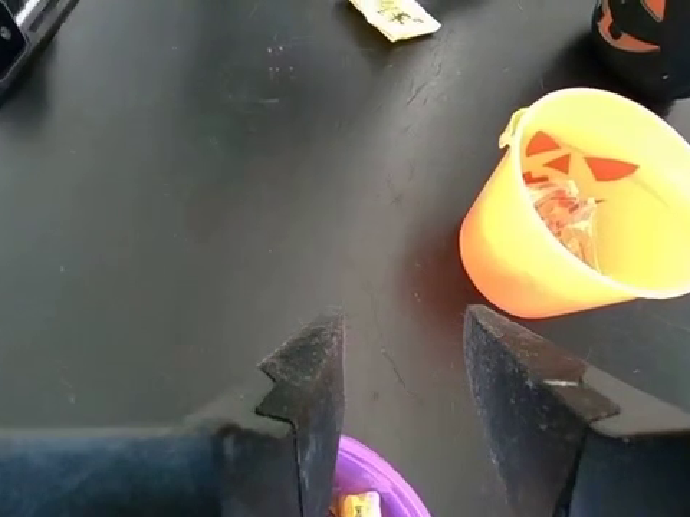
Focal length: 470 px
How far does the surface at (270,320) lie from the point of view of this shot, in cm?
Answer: That's 31.8 centimetres.
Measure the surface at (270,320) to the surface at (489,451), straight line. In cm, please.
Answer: Straight line: 17.4 centimetres.
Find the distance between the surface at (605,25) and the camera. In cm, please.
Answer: Depth: 45.2 centimetres.
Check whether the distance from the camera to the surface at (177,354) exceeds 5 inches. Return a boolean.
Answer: true
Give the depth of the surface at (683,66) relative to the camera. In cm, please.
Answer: 42.1 centimetres.
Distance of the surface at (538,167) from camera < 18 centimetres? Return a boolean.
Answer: false
